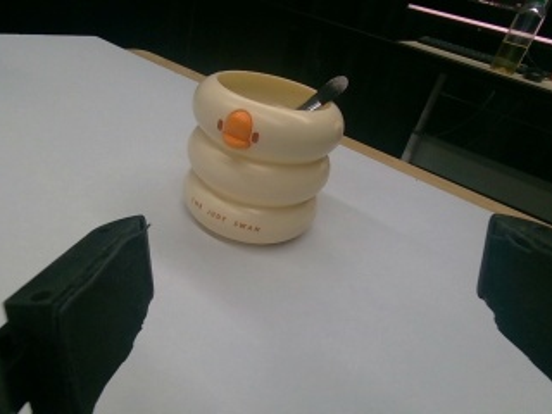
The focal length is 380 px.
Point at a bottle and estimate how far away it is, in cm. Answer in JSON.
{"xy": [518, 33], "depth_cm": 114.2}
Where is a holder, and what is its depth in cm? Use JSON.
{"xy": [261, 159], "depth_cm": 22.8}
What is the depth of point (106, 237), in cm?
7.8
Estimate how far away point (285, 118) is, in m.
0.216
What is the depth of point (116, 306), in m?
0.073
